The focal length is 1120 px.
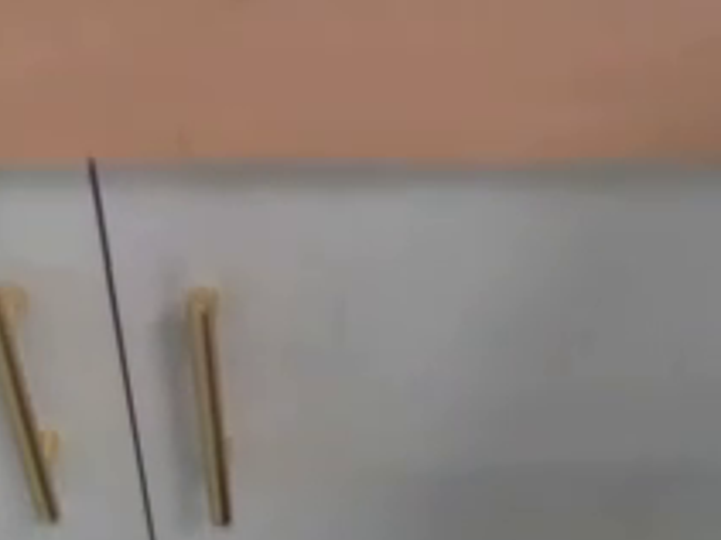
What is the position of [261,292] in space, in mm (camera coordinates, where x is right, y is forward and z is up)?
(-38, 415, -8)

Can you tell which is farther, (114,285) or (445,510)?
(445,510)

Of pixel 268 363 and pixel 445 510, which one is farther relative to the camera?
pixel 445 510

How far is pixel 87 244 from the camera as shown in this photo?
0.39m

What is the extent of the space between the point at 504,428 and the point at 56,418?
0.634 feet

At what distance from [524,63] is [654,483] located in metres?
0.24

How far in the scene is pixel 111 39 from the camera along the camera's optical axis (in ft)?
1.29

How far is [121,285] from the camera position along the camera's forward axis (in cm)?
40.7

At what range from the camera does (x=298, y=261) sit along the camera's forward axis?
0.40 metres

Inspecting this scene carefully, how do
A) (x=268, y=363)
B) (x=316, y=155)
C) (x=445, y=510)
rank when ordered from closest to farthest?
(x=316, y=155) < (x=268, y=363) < (x=445, y=510)

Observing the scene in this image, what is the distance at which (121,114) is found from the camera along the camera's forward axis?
1.170ft

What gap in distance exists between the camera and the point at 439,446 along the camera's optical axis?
0.50 m

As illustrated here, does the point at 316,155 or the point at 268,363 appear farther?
the point at 268,363

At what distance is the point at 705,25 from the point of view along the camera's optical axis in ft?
1.36

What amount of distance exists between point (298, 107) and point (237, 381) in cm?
13.9

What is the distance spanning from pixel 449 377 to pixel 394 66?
140mm

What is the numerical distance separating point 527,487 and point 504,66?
22.4 cm

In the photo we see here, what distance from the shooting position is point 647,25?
41.4 cm

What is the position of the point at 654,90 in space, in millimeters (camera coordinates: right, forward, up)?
(99, 381, 61)

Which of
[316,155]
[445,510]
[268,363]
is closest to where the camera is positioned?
[316,155]

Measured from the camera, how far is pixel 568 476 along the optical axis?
524 millimetres

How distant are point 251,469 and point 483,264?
16.2 cm

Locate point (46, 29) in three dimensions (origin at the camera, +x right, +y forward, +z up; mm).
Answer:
(-115, 397, 88)
